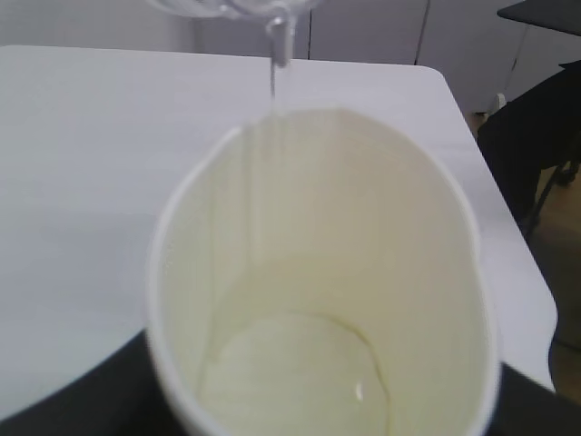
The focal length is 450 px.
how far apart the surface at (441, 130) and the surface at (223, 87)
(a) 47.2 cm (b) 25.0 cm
b
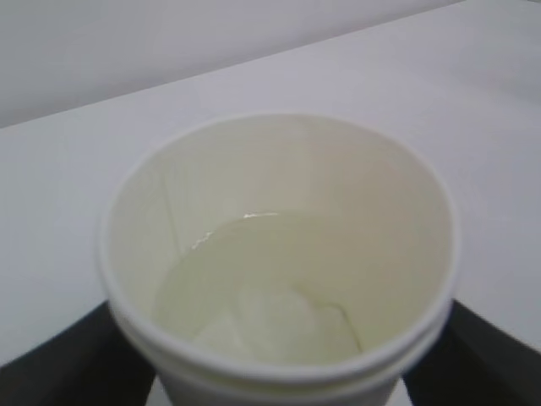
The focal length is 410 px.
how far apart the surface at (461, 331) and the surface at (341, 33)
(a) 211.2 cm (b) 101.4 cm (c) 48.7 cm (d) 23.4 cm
c
